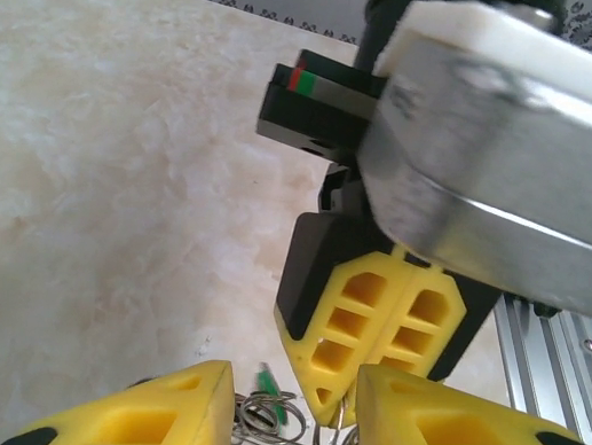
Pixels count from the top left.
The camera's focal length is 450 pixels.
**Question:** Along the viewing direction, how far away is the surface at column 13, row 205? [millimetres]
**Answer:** Somewhere near 312 millimetres.

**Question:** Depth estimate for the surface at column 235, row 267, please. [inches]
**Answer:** Its depth is about 12.9 inches.

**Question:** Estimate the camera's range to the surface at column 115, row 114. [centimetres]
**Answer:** Roughly 39.4 centimetres from the viewpoint.

